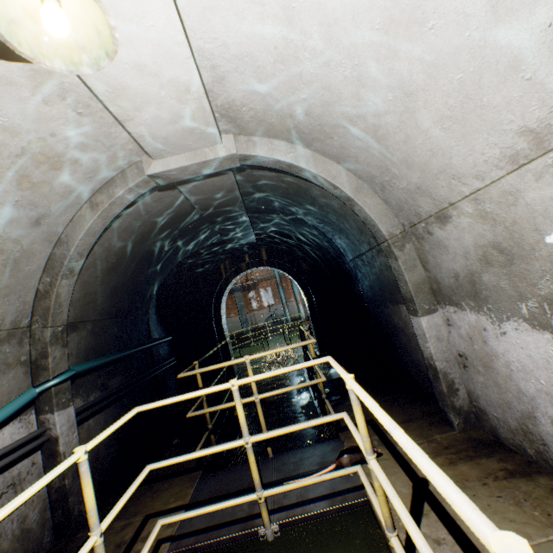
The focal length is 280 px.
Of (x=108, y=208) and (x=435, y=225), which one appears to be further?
(x=108, y=208)

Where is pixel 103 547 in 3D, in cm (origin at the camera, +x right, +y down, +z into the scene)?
(-107, 168, 171)

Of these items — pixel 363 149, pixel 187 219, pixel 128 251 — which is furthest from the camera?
pixel 187 219

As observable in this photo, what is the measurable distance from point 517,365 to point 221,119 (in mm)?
3538

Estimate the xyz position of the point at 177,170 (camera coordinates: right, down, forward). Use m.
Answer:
(-1.17, -1.25, 3.26)

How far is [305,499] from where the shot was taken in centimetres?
258

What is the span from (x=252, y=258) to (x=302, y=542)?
26.2ft

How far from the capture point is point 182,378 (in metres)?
8.00

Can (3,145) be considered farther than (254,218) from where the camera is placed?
No

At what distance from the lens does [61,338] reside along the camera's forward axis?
10.6 ft

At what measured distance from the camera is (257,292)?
82.3 feet

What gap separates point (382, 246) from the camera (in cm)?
336

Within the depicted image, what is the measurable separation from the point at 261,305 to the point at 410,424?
2190 centimetres

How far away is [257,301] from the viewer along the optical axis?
25016 millimetres

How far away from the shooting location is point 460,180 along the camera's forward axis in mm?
2080

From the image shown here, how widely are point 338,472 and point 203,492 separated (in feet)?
5.47

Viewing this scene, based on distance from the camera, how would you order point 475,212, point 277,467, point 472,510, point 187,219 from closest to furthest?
point 472,510 < point 475,212 < point 277,467 < point 187,219

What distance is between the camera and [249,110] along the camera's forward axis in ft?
9.17

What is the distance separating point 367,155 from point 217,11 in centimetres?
168

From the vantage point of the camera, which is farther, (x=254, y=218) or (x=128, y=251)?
(x=254, y=218)

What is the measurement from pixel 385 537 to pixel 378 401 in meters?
2.24

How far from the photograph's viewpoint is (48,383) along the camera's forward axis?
297 centimetres

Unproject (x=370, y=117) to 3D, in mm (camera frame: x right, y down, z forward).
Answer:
(787, -1331, 2320)
